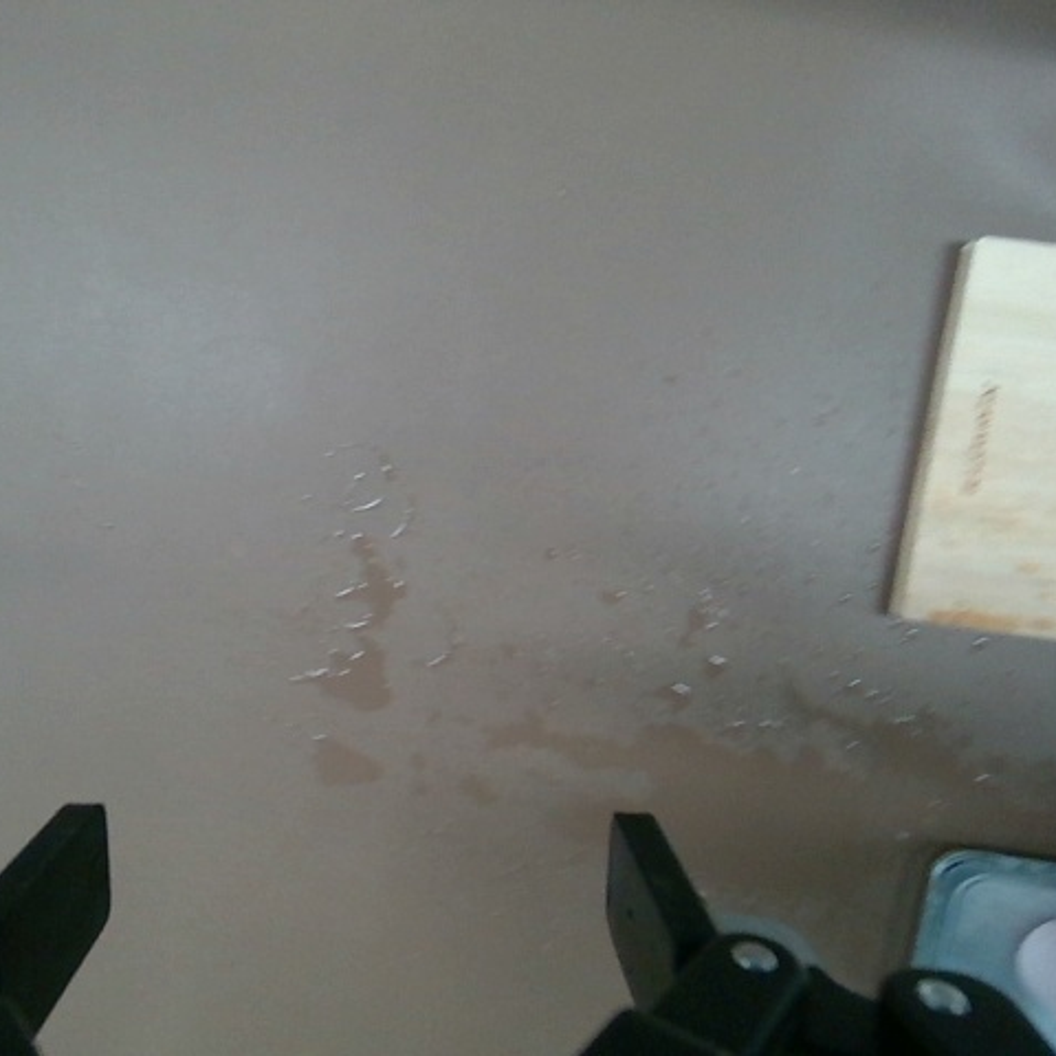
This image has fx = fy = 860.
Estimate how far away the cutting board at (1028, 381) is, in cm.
53.2
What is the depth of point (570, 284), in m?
0.541
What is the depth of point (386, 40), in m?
0.529
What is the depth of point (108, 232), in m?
0.547
